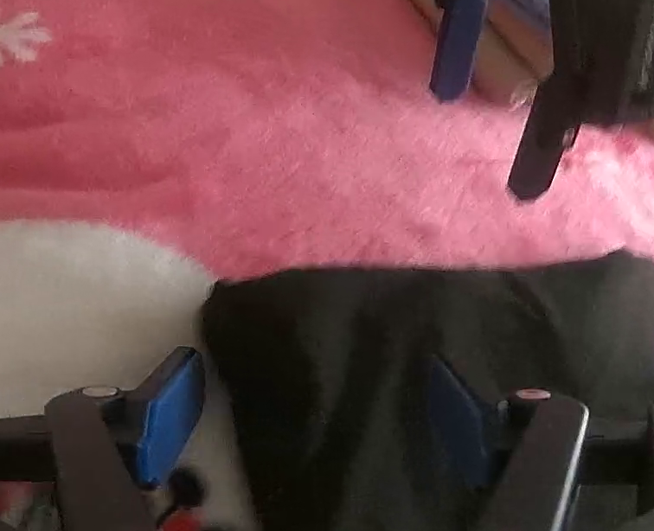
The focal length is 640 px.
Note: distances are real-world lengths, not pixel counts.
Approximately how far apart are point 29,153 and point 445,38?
0.188 metres

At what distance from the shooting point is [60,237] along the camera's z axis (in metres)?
0.158

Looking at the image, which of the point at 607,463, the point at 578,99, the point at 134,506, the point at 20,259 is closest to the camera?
the point at 134,506

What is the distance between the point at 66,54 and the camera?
0.193 metres

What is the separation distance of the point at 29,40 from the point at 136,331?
0.353ft

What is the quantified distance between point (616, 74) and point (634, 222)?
11.54 inches

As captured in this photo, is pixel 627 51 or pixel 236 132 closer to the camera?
pixel 627 51

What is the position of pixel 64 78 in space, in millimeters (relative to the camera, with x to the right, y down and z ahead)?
(-83, -59, 188)

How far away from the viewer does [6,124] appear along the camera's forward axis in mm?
168

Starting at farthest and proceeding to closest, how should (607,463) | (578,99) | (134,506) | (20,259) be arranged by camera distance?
(578,99)
(20,259)
(607,463)
(134,506)

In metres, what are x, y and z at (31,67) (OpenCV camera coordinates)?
(-0.093, -0.062, 0.183)

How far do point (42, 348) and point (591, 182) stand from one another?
378 mm

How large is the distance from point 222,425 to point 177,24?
156 millimetres

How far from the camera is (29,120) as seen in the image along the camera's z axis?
17.4 centimetres

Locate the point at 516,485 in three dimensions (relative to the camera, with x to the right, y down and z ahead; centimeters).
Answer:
(2.3, 2.7, 7.3)

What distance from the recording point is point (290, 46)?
267mm

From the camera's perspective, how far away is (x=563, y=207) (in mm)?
366

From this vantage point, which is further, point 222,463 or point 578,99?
point 578,99

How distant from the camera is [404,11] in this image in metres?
0.349

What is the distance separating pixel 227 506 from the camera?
0.148 meters

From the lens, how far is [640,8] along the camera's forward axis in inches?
6.01

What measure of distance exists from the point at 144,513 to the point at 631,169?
511 mm
